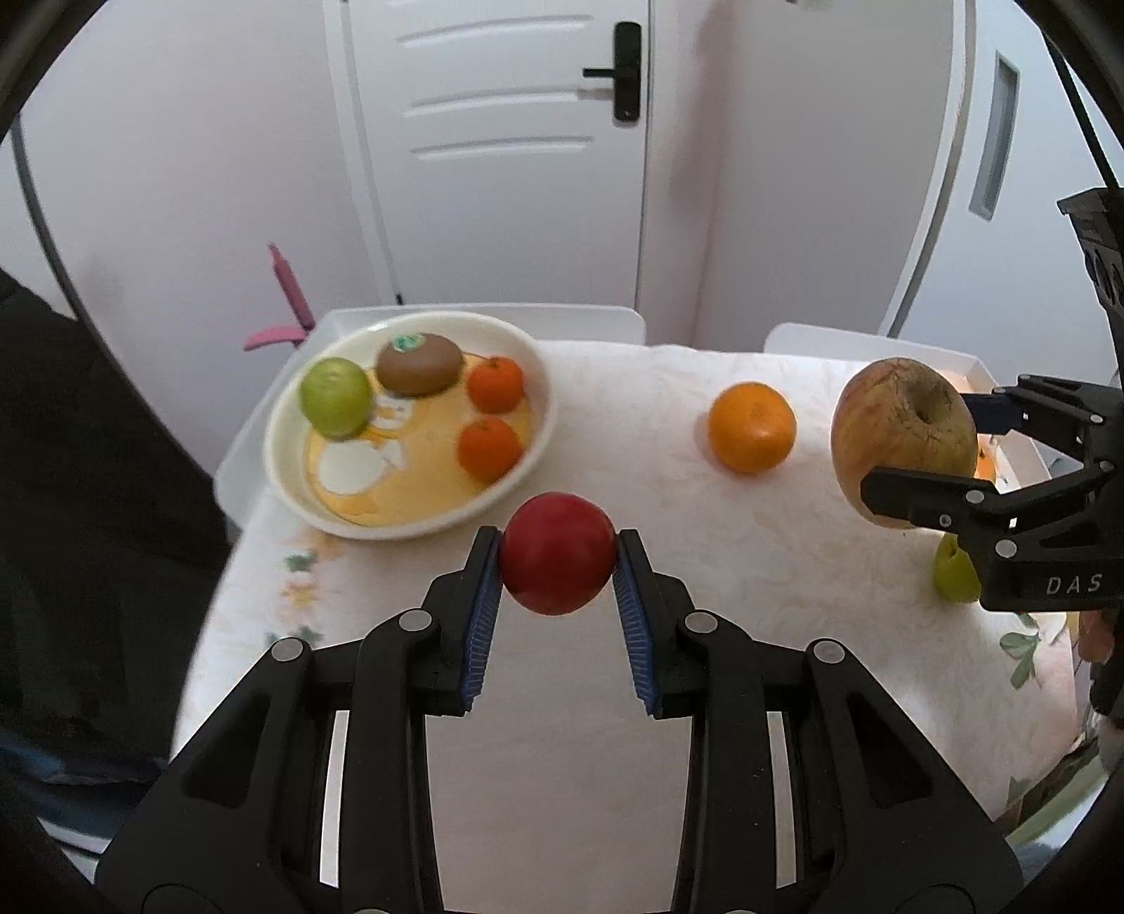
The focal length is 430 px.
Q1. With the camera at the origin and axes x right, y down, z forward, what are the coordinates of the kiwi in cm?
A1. (-9.8, -4.6, 28.0)

